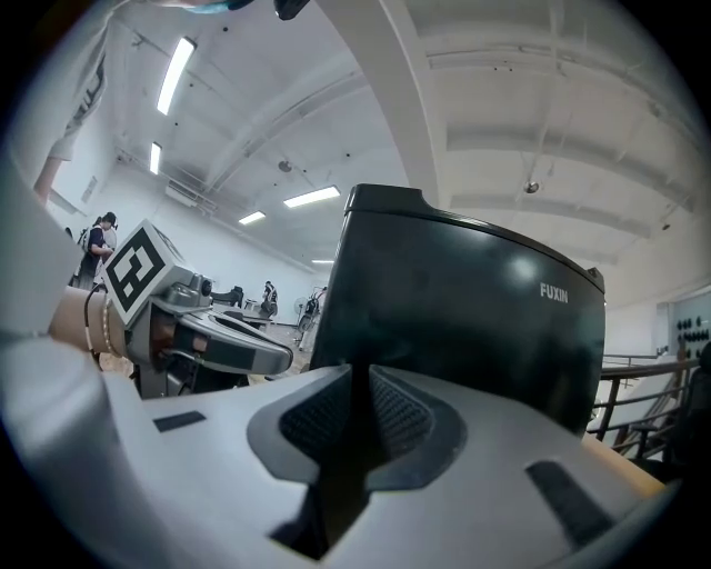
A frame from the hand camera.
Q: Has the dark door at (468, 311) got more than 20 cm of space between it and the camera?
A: no
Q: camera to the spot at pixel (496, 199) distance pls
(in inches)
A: approx. 100.7 in
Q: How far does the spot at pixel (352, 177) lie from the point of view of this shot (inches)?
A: approx. 118.8 in
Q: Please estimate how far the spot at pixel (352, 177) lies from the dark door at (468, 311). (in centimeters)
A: approx. 366.4 cm
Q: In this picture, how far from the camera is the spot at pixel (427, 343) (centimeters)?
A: approx. 10.6 cm
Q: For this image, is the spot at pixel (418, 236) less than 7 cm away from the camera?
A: no
